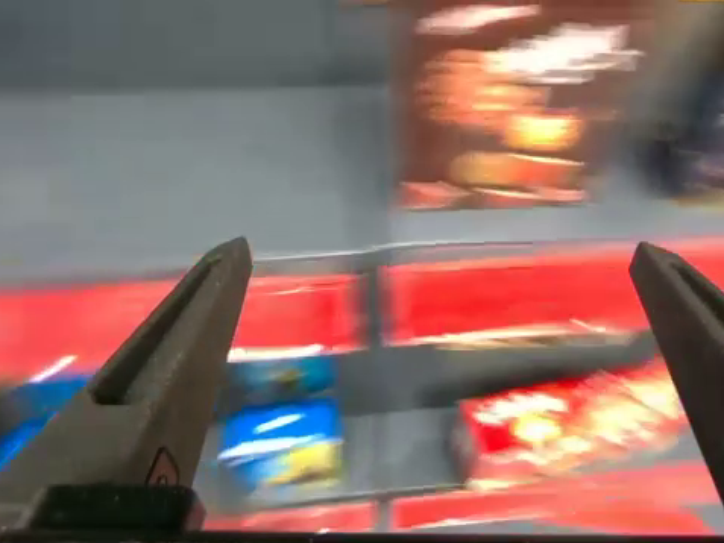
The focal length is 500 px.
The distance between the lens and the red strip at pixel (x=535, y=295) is 23.4 centimeters.
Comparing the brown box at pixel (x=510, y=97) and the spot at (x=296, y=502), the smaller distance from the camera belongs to the brown box at pixel (x=510, y=97).
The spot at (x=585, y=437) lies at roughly 48.7 centimeters from the camera.
